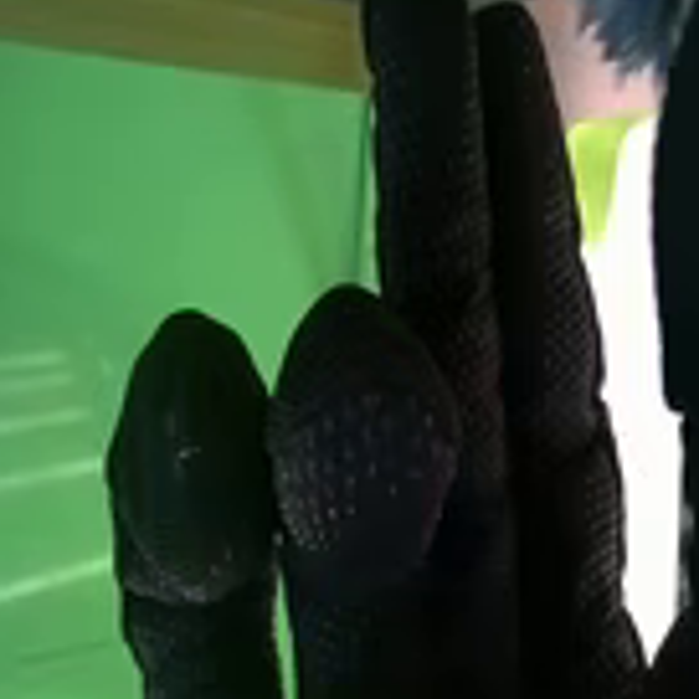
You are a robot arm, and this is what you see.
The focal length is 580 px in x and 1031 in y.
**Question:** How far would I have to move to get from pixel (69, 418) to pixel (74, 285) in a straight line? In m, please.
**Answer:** 0.121

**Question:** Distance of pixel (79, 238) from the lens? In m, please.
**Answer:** 0.979

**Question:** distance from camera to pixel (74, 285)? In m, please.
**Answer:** 0.982

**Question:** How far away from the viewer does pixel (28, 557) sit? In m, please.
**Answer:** 0.982

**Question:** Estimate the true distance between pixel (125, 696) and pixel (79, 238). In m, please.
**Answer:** 0.448

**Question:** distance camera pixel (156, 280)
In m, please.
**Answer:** 1.023

